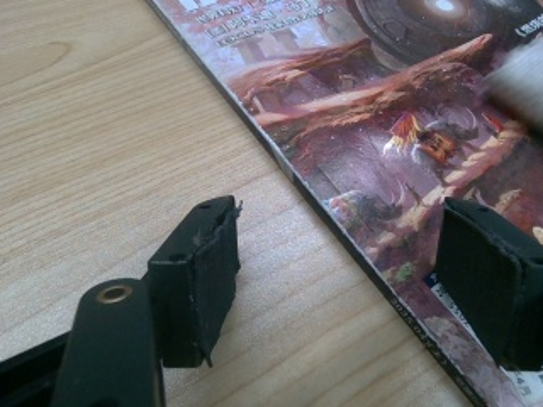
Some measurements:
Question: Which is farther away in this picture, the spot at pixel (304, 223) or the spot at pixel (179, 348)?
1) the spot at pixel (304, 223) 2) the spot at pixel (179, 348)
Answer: 1)

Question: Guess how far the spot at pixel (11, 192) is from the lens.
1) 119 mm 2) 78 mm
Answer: 1)

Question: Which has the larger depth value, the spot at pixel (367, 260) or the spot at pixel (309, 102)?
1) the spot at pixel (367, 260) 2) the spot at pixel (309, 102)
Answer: 2)

